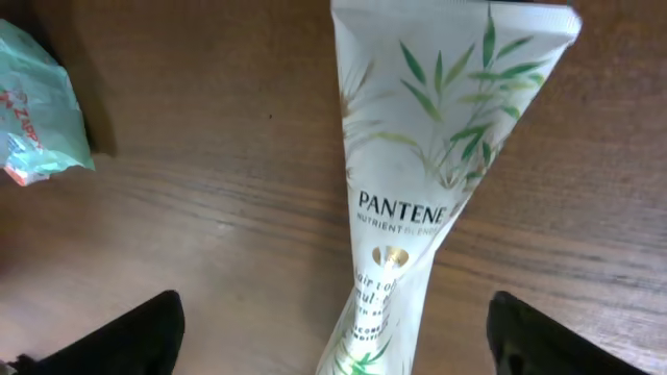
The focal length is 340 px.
1. State whether the Pantene tube near (417, 156) appears left or right of the gripper.
Right
2. How much up or down, in gripper terms, separates the jaws' aim from the Pantene tube near (417, 156)? (Unit: centimetres)
3.5 cm up
